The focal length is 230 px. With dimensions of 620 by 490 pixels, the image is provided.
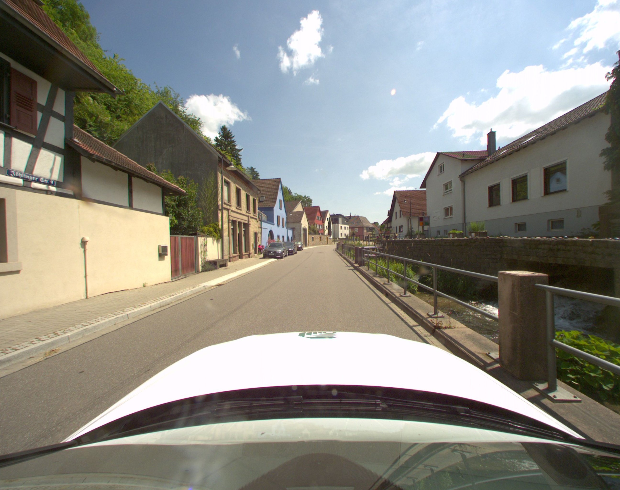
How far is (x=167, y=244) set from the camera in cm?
950

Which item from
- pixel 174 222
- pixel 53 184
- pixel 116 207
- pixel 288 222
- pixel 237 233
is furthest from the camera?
pixel 288 222

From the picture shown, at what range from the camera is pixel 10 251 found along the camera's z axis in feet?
14.6

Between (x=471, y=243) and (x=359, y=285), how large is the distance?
4.70 meters

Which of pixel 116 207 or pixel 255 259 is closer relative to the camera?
pixel 116 207

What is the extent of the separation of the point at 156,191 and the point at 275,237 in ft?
83.7

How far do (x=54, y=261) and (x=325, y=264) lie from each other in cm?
1279

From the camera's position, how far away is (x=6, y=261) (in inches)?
175

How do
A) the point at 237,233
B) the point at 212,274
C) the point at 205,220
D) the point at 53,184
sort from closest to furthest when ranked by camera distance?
the point at 53,184 < the point at 212,274 < the point at 205,220 < the point at 237,233

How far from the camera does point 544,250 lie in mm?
6676

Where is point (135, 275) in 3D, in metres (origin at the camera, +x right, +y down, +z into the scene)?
(-5.90, 1.03, 7.66)

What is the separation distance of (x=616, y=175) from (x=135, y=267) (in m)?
20.5

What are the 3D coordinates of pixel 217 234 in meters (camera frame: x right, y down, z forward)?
(-6.19, -0.56, 14.87)

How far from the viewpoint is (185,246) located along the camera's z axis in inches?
446

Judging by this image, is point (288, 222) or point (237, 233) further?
point (288, 222)

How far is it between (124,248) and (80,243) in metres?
1.40

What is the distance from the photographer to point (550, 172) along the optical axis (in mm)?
14458

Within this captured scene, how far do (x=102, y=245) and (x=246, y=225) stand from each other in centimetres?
1526

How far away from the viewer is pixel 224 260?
46.0 ft

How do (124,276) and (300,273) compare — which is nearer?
(124,276)

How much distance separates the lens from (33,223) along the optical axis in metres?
4.81

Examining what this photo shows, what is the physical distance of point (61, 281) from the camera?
17.5 feet

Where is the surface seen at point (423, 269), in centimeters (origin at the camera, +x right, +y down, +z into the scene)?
(506, 117, 1072)
